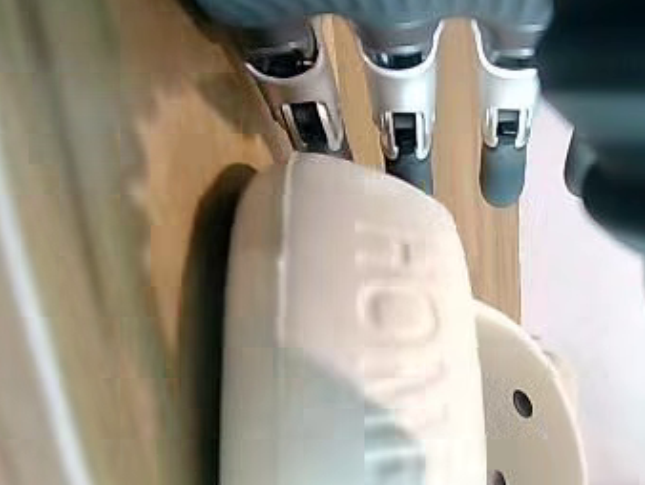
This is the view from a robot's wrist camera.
Estimate depth: the cream slipper at pixel (352, 457). [inches] Tell me briefly.
=> 2.8 inches from the camera.
Along the viewing direction, how far away is the spot at (161, 443) in inches? Answer in a sentence.
=> It's about 2.8 inches away.
camera to the shoe rack at pixel (25, 249) distance pls
[inches] Tell me briefly.
=> Roughly 2.4 inches.
How far does the camera sit from the spot at (166, 340) in inches? Tell me briefly.
=> Close to 2.9 inches.
What's the range from the camera to the spot at (218, 453) in inches? Answer in a sentence.
=> That's 3.2 inches.
